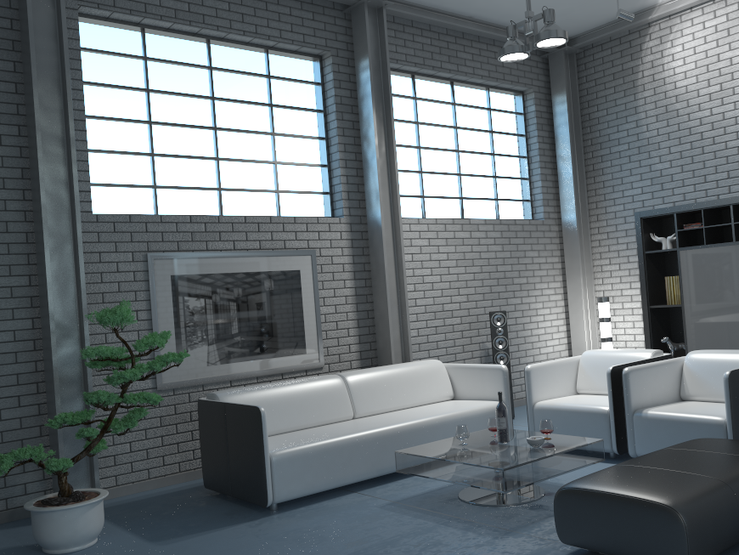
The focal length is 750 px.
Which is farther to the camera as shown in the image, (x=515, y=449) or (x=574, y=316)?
(x=574, y=316)

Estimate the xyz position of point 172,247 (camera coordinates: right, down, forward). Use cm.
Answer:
(-148, -22, 572)

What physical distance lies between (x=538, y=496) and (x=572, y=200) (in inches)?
185

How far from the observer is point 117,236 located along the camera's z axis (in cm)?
547

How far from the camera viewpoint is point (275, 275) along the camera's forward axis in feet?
20.5

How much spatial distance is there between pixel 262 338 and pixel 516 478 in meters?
2.75

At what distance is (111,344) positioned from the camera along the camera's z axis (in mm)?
5388

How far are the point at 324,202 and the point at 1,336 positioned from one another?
295 cm

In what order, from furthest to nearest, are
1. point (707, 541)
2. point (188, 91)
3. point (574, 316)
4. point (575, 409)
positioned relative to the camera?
point (574, 316) → point (188, 91) → point (575, 409) → point (707, 541)

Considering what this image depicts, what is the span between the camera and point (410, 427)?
523 centimetres

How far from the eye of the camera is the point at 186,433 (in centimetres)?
568

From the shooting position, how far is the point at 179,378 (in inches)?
223

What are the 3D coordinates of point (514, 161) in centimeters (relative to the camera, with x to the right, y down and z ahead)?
(164, -132, 852)

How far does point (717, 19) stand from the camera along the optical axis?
7336mm

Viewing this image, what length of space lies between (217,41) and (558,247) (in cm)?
444

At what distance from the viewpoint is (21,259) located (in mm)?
5066

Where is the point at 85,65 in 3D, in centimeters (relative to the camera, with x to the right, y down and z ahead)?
(-209, -156, 562)

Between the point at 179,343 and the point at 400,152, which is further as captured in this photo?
the point at 400,152

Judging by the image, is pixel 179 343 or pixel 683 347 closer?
pixel 179 343

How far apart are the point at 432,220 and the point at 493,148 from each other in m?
1.45

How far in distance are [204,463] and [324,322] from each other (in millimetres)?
1792

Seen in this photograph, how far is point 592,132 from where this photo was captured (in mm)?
8505

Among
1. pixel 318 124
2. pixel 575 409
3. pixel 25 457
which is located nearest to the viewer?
pixel 25 457
